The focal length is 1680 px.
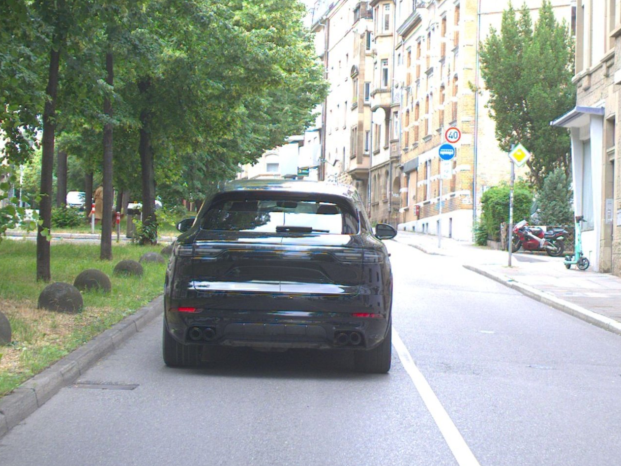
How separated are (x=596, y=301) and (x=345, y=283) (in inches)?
562

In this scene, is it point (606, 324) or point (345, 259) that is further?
point (606, 324)

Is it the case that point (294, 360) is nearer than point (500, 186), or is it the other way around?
point (294, 360)

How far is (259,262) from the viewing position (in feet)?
44.0

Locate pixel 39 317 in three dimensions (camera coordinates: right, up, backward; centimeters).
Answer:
(-278, -86, -1729)

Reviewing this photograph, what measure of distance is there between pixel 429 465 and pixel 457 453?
1.28ft

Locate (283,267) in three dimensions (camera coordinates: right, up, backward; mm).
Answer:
(-214, -274, -13380)

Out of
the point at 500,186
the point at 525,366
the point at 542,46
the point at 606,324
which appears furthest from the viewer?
the point at 500,186

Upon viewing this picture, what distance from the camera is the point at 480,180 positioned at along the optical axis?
72.4m

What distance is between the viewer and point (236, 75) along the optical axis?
36.9 metres

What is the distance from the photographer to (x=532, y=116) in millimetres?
61459

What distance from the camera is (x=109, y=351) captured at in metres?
15.1

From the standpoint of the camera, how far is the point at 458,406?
503 inches

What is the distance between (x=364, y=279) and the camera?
13468mm

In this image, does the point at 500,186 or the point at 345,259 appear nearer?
the point at 345,259

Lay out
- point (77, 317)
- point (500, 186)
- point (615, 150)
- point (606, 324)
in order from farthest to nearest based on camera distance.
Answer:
point (500, 186), point (615, 150), point (606, 324), point (77, 317)

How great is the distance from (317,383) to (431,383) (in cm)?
101

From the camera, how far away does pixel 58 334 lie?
1583 centimetres

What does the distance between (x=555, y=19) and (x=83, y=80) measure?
38.6 meters

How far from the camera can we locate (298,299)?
528 inches

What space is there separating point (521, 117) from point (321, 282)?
49.0 meters

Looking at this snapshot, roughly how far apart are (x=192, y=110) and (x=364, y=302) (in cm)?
2523

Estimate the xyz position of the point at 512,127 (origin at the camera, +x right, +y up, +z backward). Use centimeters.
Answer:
(754, 391, -6277)
